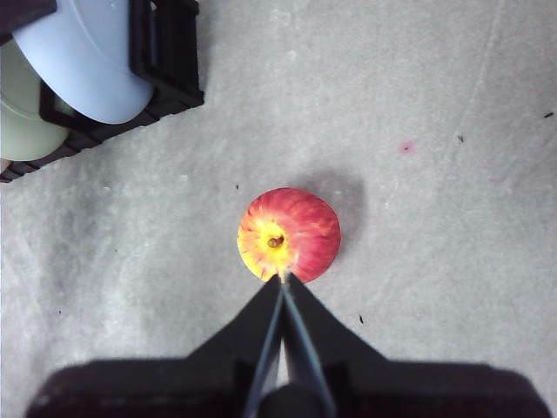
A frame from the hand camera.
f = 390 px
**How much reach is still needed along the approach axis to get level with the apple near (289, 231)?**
12.8 cm

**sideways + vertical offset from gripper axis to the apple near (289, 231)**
right 0.3 cm and down 3.9 cm

